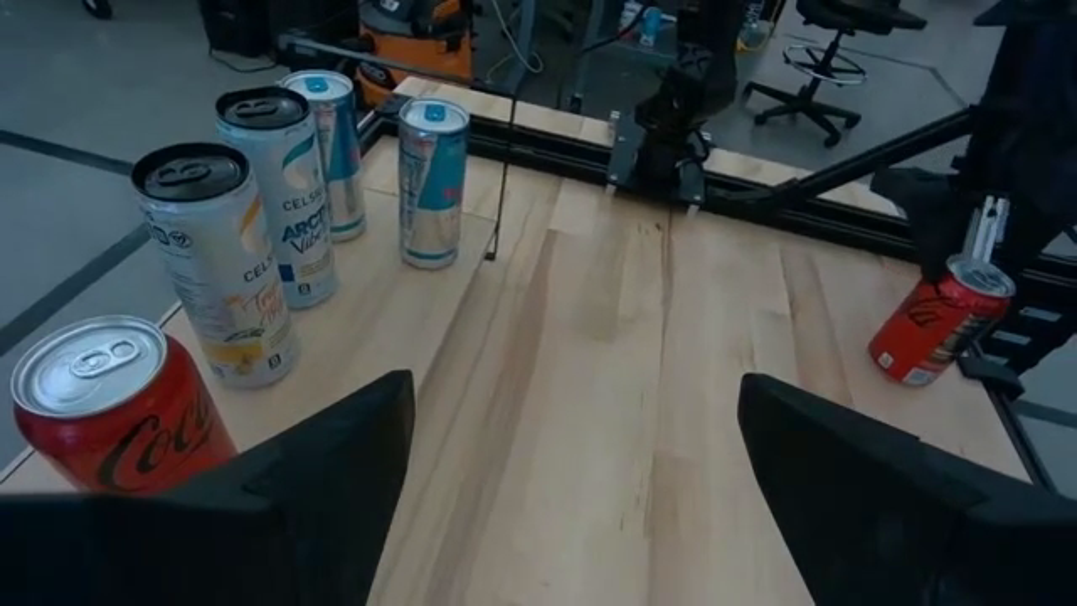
The longest measurement of the Red Bull can at x=435, y=120 is around 13.9 cm.
The longest measurement of the silver can at x=192, y=177 is around 15.7 cm.
In reality, the Red Bull can at x=435, y=120 is 5.0 cm wide.
The Red Bull can at x=435, y=120 lies at roughly 39.8 cm from the camera.
The distance from the camera to the silver can at x=192, y=177 is 27.5 cm.
